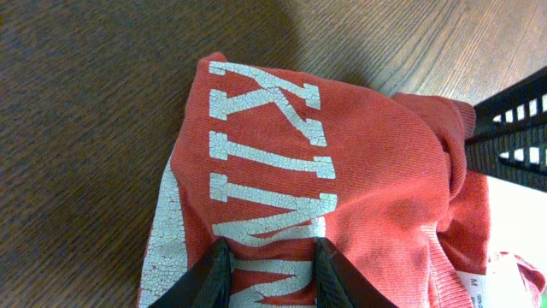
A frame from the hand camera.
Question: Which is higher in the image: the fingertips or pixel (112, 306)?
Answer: the fingertips

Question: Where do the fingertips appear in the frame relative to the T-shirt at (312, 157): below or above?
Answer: below

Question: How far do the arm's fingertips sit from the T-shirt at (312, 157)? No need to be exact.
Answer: 4 centimeters

